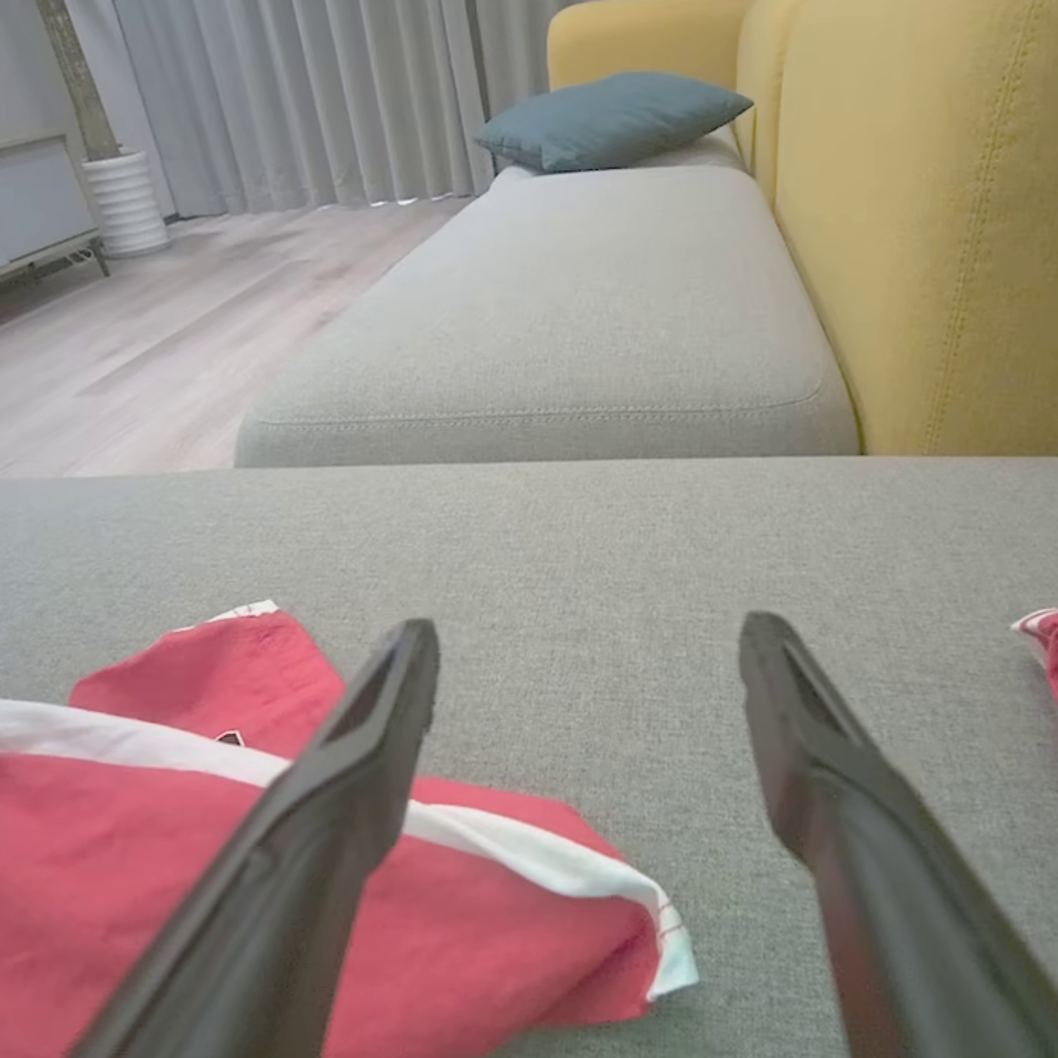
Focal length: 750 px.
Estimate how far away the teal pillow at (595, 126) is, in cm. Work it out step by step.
Physical span ≈ 52.2 cm
Endpoints: (494, 153), (731, 91)
Span in pixels = √((731 - 494)² + (153 - 91)²) = 245 px
Distance = focal length · physical span / span in pixels = 750 · 52.2 / 245 = 159.8 cm
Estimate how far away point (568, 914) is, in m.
0.188
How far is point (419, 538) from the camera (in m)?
0.386
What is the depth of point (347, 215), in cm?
339.9
